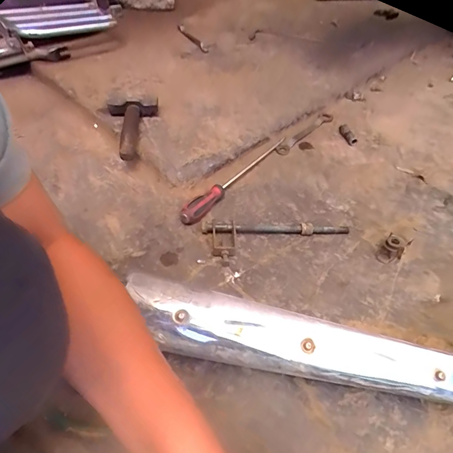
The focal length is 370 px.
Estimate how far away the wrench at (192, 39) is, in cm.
126.6
